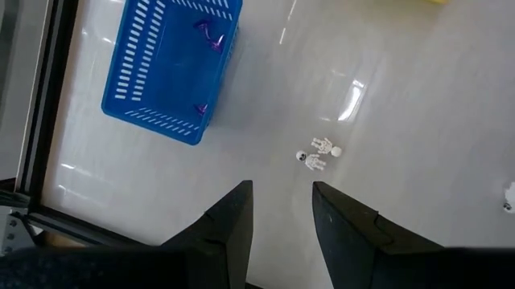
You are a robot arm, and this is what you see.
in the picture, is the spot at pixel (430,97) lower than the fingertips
no

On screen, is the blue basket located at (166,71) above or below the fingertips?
above

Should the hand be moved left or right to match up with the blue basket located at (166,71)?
left

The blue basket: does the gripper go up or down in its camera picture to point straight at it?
up

